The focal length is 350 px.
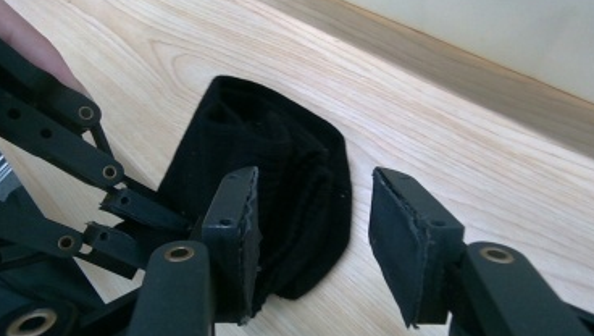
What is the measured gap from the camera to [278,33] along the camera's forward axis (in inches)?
8.62

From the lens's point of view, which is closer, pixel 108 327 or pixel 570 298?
pixel 108 327

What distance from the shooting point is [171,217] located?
0.128m

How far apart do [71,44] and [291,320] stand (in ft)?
0.868

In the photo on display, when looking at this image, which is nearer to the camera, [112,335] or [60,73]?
[112,335]

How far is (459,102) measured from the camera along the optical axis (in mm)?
172

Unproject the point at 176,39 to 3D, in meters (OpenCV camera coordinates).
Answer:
(-0.083, -0.089, 0.240)

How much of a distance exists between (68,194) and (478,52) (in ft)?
0.785

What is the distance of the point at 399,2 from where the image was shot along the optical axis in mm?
180

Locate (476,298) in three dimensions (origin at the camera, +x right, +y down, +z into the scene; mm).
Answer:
(31, 23, 61)

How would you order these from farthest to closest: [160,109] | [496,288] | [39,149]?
1. [160,109]
2. [39,149]
3. [496,288]

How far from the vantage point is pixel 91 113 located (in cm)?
10.5

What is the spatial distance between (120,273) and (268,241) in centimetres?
6.3

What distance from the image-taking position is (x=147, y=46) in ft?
0.802

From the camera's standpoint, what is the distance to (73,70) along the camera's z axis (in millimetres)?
253

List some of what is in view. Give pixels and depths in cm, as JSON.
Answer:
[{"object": "fabric", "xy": [267, 191], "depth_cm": 16.0}]

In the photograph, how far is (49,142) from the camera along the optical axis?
0.313 feet

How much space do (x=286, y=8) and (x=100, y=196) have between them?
0.162 m
